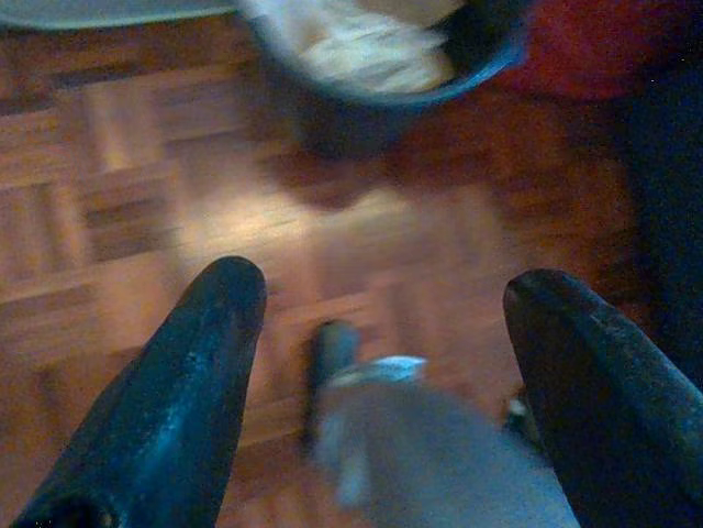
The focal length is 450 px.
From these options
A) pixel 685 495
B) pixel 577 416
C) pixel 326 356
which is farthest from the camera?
pixel 326 356

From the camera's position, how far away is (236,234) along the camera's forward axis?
25.26 inches

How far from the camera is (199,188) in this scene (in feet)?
2.067

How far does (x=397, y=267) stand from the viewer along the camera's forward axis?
670 mm

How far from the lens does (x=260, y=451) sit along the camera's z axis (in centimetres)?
62.0

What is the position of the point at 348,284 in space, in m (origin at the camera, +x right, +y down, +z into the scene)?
(-0.004, 0.026, 0.656)

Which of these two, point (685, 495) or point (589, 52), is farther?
point (589, 52)

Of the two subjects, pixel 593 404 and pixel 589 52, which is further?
pixel 589 52

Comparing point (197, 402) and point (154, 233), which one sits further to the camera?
point (154, 233)

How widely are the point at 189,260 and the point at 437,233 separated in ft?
1.199

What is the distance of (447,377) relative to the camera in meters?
0.677

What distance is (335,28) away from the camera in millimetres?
508

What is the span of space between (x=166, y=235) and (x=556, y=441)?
2.030ft

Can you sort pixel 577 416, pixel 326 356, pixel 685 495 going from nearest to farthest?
1. pixel 685 495
2. pixel 577 416
3. pixel 326 356

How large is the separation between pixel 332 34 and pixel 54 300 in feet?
1.608

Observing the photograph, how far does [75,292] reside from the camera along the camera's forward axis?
0.596m

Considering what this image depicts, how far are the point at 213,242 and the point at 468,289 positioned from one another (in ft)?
1.268

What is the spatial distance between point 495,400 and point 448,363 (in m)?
0.097

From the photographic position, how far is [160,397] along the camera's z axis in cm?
5.8

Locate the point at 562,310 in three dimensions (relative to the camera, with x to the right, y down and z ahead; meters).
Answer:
(0.038, 0.008, 0.079)

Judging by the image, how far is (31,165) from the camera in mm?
603

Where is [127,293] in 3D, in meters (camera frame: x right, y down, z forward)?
(-0.306, 0.036, 0.611)

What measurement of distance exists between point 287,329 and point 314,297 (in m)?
0.060
